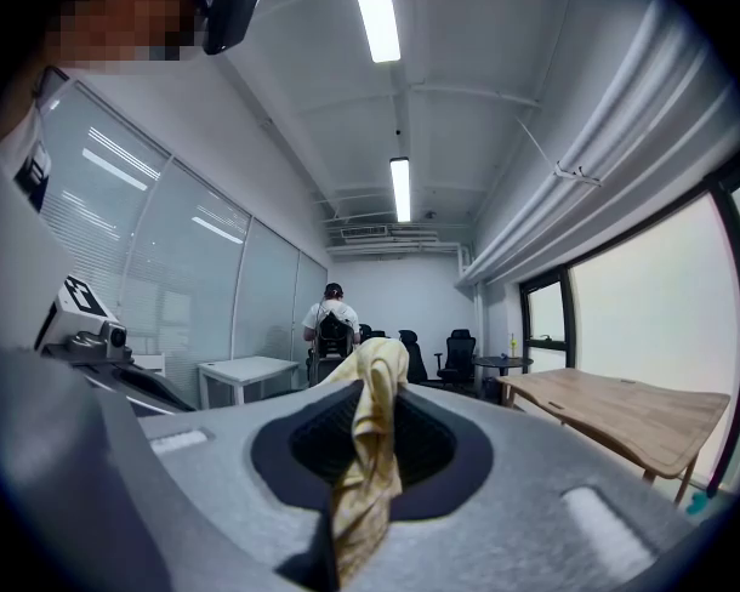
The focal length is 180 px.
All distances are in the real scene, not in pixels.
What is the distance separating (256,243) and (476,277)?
345.8 cm

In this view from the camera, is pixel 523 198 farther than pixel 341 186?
No

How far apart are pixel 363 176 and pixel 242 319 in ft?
9.12

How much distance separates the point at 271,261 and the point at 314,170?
5.050 feet

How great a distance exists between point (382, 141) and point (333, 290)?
2118mm

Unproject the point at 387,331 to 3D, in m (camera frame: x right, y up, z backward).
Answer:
(0.370, -0.757, -3.836)

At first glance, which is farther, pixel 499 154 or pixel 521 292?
pixel 521 292

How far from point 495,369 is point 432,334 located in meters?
1.38

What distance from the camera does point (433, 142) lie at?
1910 mm

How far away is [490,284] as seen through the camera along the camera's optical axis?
3107 millimetres

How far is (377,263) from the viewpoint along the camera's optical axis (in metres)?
4.15

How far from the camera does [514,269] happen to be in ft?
7.42

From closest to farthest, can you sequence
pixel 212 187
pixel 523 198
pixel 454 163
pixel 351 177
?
1. pixel 212 187
2. pixel 523 198
3. pixel 454 163
4. pixel 351 177

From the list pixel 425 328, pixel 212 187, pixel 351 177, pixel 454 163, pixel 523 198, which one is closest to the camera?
pixel 212 187

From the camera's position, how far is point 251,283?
6.787 feet

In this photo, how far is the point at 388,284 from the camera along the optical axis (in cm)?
401.4

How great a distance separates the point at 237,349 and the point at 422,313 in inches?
128.85

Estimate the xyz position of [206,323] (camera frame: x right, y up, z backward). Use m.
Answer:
(-1.611, -0.277, -1.470)

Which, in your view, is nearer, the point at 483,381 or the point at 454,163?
the point at 454,163

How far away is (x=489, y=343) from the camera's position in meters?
3.09

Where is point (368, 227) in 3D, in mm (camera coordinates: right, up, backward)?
(-38, 1384, -3579)

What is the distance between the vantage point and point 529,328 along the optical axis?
225.5 cm

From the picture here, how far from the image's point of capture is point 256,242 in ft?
6.92
